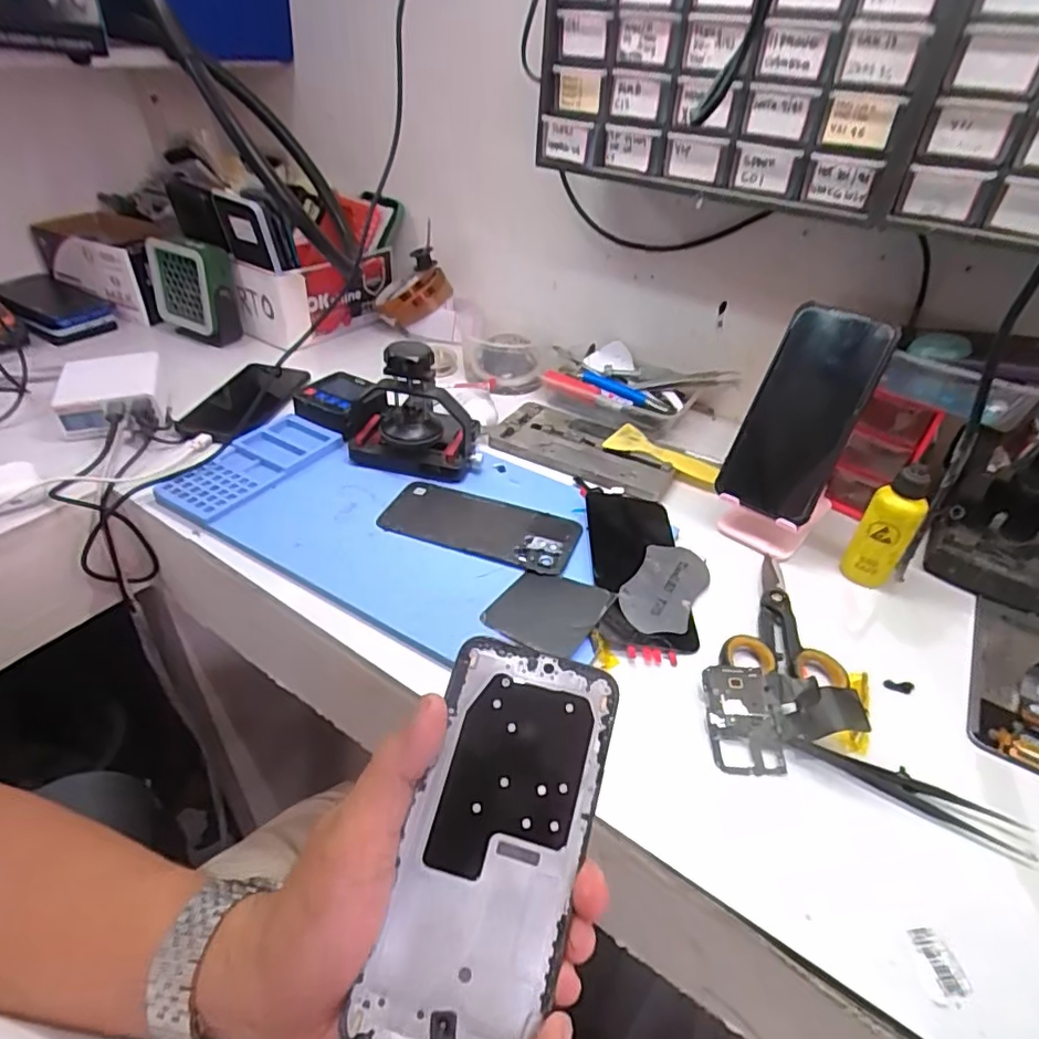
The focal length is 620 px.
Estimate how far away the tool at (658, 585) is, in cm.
46.2
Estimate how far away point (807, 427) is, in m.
0.476
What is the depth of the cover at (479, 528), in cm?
50.3
